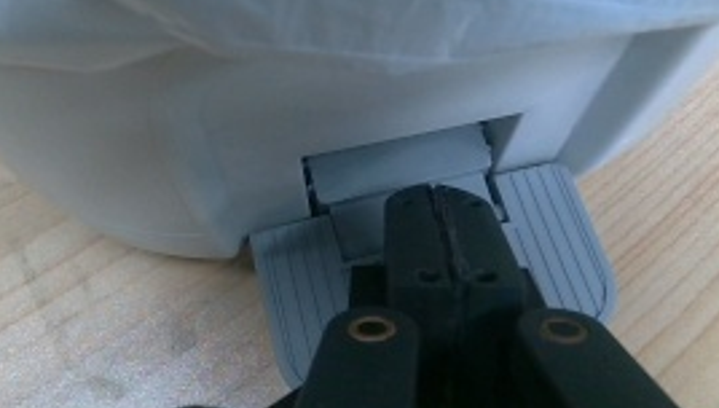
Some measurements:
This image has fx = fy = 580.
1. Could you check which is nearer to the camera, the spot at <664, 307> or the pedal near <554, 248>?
the pedal near <554, 248>
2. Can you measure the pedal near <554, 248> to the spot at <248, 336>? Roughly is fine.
62 millimetres
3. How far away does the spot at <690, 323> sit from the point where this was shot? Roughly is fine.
121 millimetres
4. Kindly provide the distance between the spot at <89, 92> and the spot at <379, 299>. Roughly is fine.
47 millimetres
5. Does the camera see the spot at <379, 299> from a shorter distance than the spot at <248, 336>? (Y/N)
Y
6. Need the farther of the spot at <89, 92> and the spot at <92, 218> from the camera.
the spot at <92, 218>
